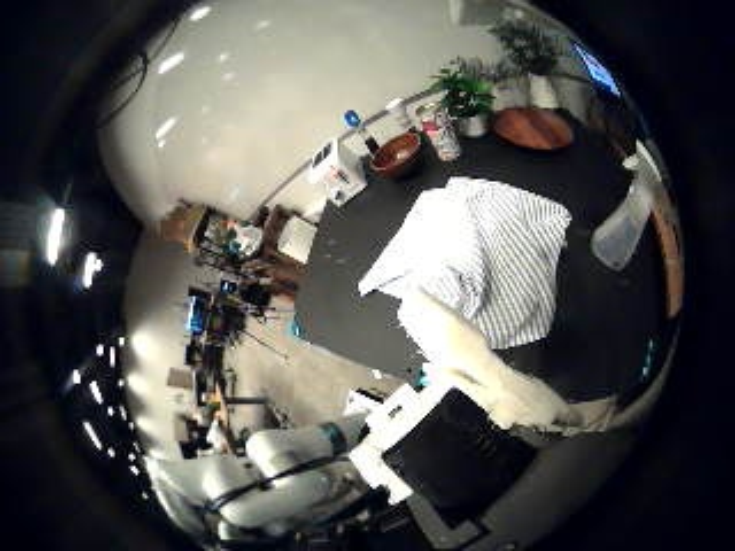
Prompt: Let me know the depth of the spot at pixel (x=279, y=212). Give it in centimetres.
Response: 129.2 centimetres

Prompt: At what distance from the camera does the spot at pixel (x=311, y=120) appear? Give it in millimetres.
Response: 642 millimetres

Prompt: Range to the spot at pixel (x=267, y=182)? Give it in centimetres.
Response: 111.7 centimetres

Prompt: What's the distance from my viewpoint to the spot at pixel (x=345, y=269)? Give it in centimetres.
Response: 56.9 centimetres

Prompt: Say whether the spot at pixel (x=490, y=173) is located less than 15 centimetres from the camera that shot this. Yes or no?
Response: no

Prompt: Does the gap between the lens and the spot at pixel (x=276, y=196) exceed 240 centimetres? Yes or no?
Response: no

